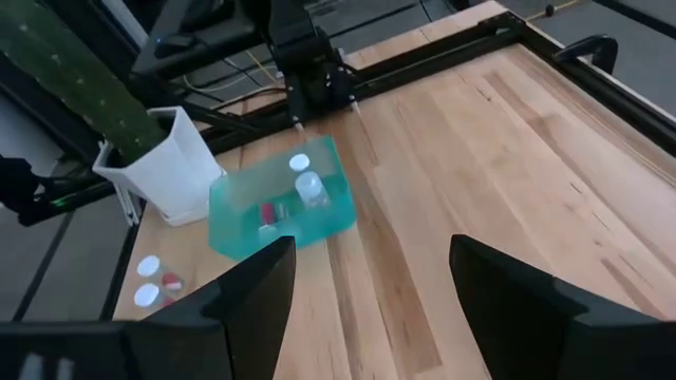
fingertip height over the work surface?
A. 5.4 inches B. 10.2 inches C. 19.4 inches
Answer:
B
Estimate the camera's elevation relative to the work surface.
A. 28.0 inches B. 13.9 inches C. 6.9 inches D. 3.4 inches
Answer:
B
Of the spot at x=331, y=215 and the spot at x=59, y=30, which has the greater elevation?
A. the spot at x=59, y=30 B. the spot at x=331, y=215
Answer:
A
